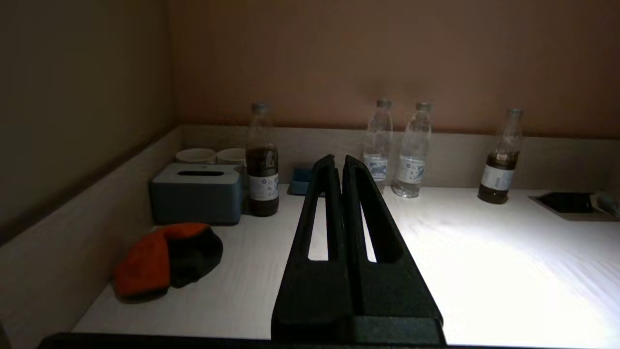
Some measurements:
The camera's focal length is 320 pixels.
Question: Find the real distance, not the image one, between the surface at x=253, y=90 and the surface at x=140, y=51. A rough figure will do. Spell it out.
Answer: twenty-five centimetres

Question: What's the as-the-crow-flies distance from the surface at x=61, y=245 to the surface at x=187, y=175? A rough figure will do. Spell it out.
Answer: twenty-six centimetres

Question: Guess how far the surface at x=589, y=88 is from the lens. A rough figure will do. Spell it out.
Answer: seventy-nine centimetres

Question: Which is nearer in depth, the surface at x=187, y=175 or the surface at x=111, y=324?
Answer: the surface at x=111, y=324

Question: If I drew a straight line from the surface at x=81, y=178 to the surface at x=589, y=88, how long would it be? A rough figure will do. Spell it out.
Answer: one hundred nine centimetres

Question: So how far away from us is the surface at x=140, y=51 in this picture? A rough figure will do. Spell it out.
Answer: fifty-five centimetres

